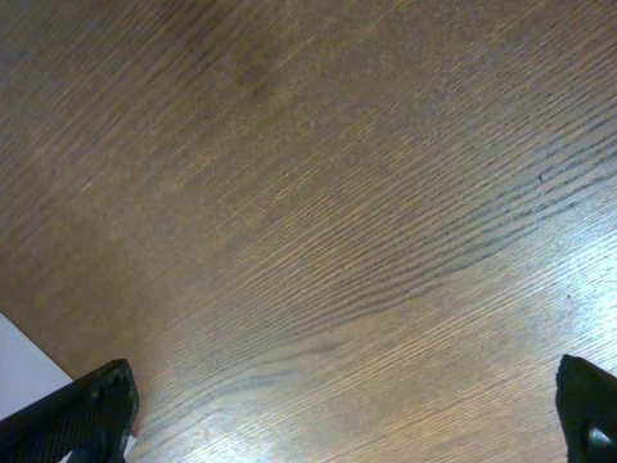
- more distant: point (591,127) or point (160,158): Point (160,158).
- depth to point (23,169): 26.3 centimeters.
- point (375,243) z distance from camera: 23.5 centimeters.
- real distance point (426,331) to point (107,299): 20.7 centimeters.
